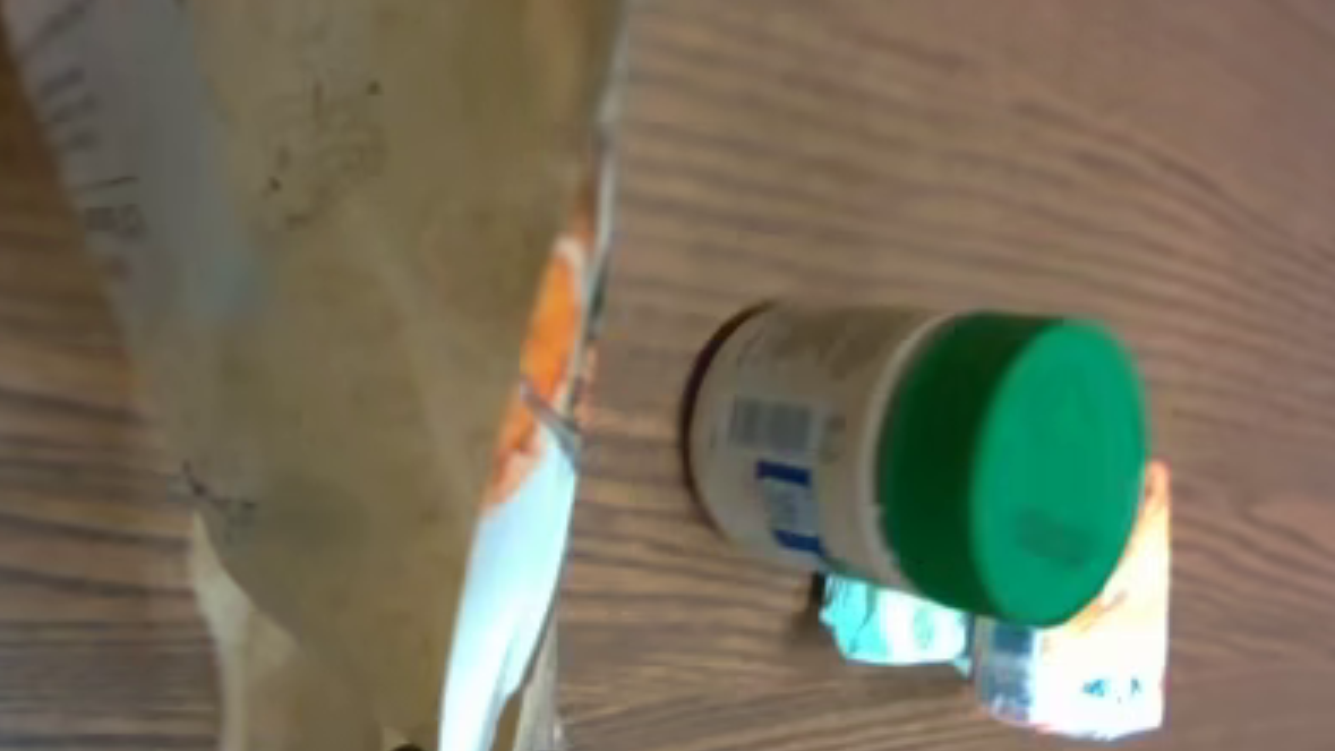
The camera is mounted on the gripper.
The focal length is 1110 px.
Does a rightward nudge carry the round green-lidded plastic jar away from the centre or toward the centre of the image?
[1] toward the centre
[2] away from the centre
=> [2] away from the centre
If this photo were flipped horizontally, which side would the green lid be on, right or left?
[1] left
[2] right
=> [1] left
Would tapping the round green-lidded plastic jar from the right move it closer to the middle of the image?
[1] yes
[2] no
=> [1] yes
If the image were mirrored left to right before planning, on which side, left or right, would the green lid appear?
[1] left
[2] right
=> [1] left
